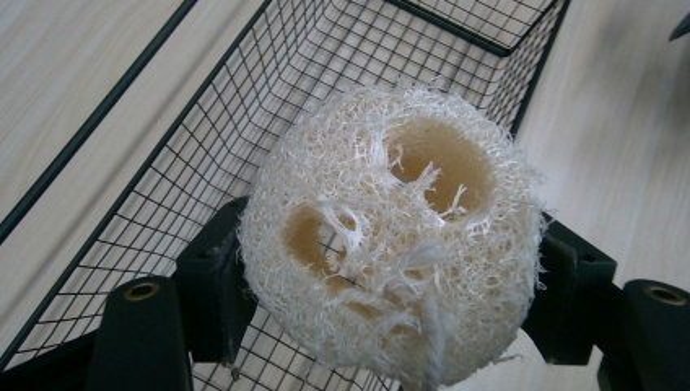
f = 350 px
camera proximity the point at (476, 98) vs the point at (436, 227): the point at (436, 227)
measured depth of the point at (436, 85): 27 cm
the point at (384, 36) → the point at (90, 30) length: 22 cm
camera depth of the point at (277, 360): 21 cm
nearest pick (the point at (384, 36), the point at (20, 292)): the point at (20, 292)
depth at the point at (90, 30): 26 cm
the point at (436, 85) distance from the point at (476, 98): 3 cm
